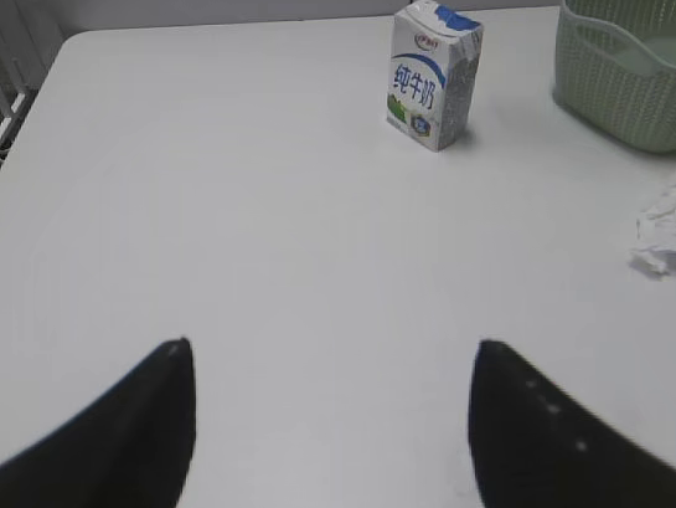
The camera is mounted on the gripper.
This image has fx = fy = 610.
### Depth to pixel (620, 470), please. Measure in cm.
7.8 cm

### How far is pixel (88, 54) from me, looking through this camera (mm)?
642 mm

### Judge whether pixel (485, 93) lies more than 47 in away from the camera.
nope

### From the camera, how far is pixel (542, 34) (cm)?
64.2 cm

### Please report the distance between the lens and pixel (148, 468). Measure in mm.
94 mm

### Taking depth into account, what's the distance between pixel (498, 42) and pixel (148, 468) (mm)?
629 mm

